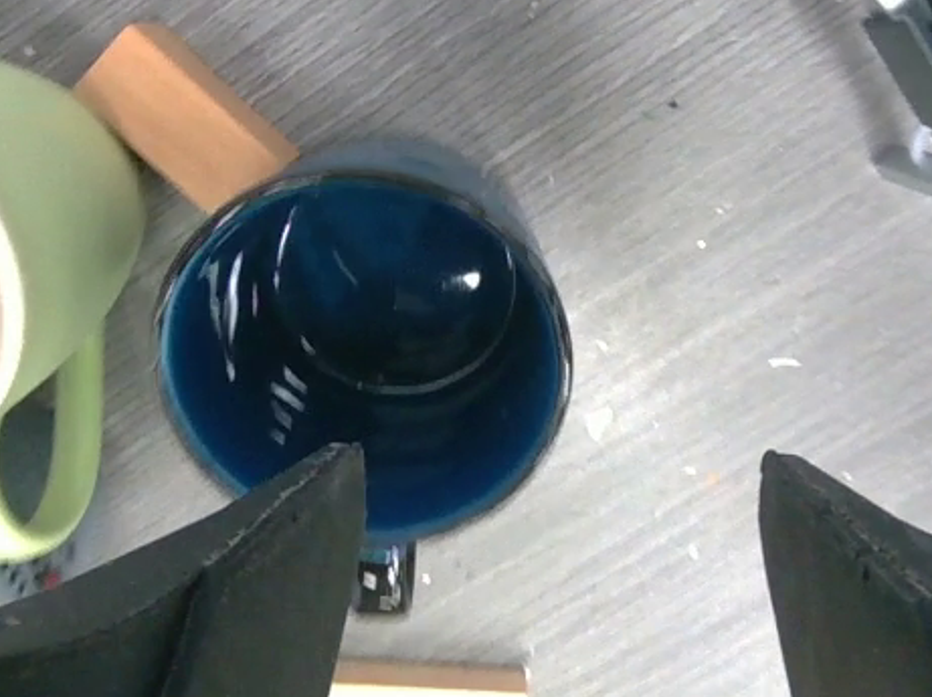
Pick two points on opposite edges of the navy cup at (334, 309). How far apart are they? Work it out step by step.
Actual size ~ 8.7 cm
Edges: (225, 208), (522, 484)
Size in the image = sqrt((522 - 225)**2 + (484 - 208)**2) = 405 px
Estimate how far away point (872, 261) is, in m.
0.282
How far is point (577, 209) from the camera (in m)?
0.266
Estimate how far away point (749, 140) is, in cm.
26.4
